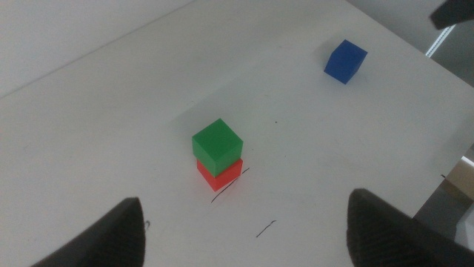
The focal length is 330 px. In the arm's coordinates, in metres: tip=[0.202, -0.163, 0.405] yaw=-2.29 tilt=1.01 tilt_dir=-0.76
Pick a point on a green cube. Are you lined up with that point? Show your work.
Green cube: at (218, 144)
Going straight down, the gripper lands: below the picture
Error right in the picture ≈ -0.016 m
Error up in the picture ≈ 0.194 m
Picture right, in the arm's axes = (cos(yaw), sin(yaw)) = (cos(-2.29), sin(-2.29)) = (-0.659, -0.752)
Picture up, in the arm's axes = (-sin(yaw), cos(yaw)) = (0.752, -0.659)
Move = error right · picture right + error up · picture up = -0.016 · (-0.659, -0.752) + 0.194 · (0.752, -0.659) = (0.156, -0.116) m
Target = tip + move = (0.202, -0.163) + (0.156, -0.116) = (0.358, -0.279) m
Distance to move = √(0.156² + (-0.116)²) = 0.194 m
Lined up (within 0.02 m)? 0.194 ≥ 0.02, so no
